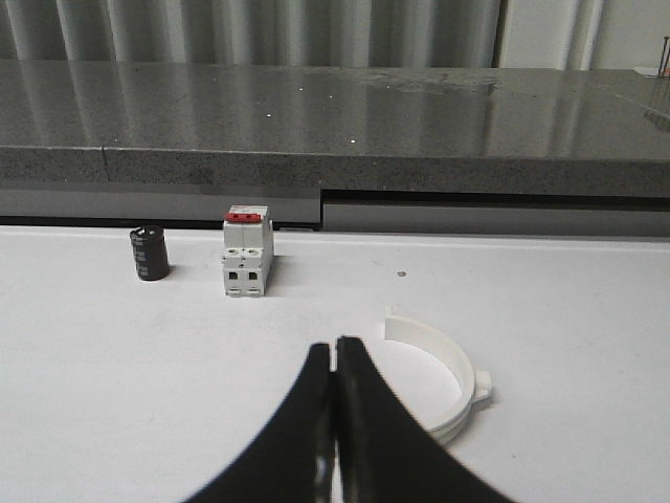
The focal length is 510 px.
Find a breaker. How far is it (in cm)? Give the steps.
Location: (247, 253)
Endpoints: (248, 205), (248, 296)
Size in the image = 296 − 205 = 91 px
Real size ≈ 8.3 cm
Depth = focal length × real size ÷ size in the image = 510 × 8.3 ÷ 91 = 46.5 cm
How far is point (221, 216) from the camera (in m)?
0.584
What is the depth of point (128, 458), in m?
0.316
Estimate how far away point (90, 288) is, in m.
0.485
